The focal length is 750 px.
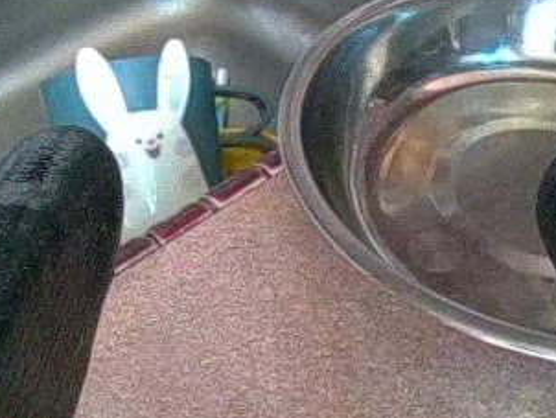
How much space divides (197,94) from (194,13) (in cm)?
21.4

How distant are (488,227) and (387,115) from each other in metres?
0.050

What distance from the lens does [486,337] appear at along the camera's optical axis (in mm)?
155

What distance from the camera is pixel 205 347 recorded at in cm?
18.8

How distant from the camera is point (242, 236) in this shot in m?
0.210

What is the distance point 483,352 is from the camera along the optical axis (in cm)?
18.0

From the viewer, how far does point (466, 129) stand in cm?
23.3

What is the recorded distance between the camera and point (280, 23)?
0.511 metres

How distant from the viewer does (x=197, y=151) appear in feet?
1.132

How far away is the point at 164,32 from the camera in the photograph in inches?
21.07

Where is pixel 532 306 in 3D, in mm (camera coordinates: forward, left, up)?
(188, -63, -24)

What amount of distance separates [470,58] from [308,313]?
0.108 meters

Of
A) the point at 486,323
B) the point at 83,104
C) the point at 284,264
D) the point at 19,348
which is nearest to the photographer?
the point at 19,348

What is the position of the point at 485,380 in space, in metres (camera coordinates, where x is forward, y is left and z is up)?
(0.176, -0.048, -0.039)

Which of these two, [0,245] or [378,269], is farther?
[378,269]

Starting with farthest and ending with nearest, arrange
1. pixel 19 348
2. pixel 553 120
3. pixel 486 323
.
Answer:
pixel 553 120 → pixel 486 323 → pixel 19 348

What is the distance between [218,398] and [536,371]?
7.4 centimetres

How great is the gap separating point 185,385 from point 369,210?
0.230 ft

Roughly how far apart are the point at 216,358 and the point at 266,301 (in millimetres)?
20

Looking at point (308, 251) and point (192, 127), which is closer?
point (308, 251)

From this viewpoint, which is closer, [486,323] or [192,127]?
[486,323]

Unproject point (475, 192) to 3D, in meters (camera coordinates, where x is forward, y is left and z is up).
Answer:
(0.216, -0.057, 0.005)

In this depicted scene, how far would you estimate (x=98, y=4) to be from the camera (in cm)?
51.6
